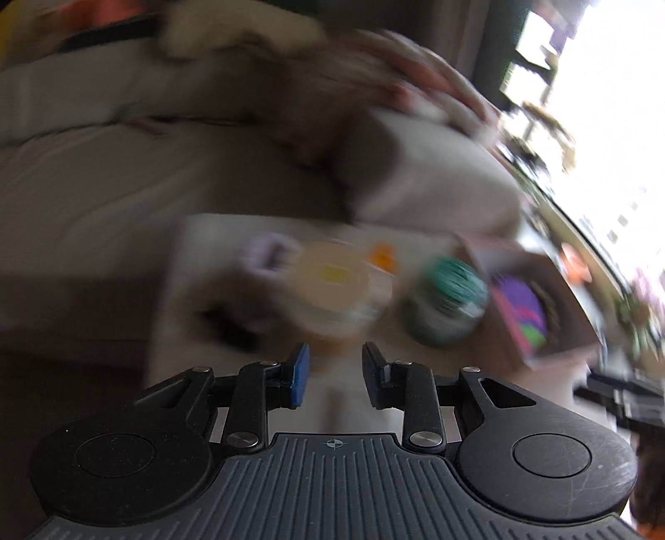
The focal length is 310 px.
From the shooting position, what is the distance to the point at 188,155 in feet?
1.980

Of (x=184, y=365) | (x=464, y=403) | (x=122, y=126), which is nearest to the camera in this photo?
(x=464, y=403)

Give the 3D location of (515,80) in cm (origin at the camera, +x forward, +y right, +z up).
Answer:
(221.2, 176.4, 190.6)

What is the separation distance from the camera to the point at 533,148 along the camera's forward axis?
7.047 feet

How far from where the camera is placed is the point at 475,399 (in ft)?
0.234

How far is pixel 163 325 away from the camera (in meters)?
0.270

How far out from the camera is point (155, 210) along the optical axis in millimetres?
468

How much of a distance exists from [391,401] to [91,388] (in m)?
0.828

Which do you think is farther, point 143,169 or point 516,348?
point 143,169

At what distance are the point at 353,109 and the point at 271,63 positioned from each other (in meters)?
0.370

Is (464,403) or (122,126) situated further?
(122,126)

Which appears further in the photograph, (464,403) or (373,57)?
(373,57)

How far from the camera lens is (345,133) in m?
0.581

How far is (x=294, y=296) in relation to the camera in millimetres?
211

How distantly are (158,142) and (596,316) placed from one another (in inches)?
91.69

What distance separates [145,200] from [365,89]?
0.467 m

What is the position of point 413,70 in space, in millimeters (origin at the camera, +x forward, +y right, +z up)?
(497, 152, 399)

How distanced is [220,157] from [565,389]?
2.555 feet

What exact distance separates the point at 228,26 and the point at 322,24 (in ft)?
0.951

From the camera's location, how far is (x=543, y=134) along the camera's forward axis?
6.330 feet

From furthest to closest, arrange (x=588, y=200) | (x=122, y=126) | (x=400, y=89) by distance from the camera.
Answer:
1. (x=588, y=200)
2. (x=122, y=126)
3. (x=400, y=89)

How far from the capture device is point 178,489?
4.2 centimetres

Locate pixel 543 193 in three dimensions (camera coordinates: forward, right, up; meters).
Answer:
(2.033, 1.671, 0.664)
